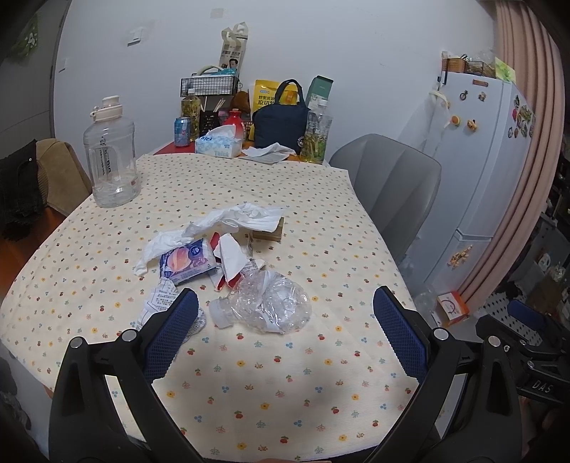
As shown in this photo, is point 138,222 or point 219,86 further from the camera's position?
point 219,86

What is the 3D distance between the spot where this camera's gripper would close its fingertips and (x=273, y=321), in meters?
0.099

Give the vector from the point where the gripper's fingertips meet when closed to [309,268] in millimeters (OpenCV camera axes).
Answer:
(35, 23, 182)

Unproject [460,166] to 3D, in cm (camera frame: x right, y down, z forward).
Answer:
(91.3, -32.3, 83.3)

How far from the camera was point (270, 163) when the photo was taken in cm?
65.2

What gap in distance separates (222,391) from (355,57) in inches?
51.57

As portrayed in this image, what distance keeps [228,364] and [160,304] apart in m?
0.090

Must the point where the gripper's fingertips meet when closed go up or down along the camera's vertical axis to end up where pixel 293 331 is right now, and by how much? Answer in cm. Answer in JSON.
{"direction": "down", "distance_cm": 7.9}

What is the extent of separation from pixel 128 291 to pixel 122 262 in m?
0.059

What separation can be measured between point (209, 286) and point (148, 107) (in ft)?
3.822

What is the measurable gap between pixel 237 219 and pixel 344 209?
0.281m

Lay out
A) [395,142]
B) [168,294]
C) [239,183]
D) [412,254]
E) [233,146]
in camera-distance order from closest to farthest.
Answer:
[168,294]
[239,183]
[233,146]
[395,142]
[412,254]

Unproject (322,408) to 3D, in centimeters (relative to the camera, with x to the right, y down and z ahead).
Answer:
(3.5, 16.9, 15.1)

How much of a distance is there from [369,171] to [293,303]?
72.5cm

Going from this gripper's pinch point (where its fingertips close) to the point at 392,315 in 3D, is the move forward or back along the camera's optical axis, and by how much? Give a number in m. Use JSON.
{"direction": "back", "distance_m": 0.045}

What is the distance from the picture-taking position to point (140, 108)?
0.882 m

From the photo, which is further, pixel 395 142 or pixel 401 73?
pixel 401 73

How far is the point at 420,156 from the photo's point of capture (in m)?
0.663

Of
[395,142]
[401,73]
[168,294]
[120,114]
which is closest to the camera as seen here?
[168,294]

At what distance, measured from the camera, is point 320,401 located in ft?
0.517

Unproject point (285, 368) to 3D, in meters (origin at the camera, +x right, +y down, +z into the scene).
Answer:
(0.001, 0.139, 0.185)

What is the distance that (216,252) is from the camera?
0.279 m

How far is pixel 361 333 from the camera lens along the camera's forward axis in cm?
22.9

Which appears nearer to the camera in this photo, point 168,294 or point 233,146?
point 168,294

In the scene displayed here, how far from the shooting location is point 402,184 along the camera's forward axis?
701 mm

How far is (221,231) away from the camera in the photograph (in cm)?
29.2

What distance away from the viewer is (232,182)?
516 millimetres
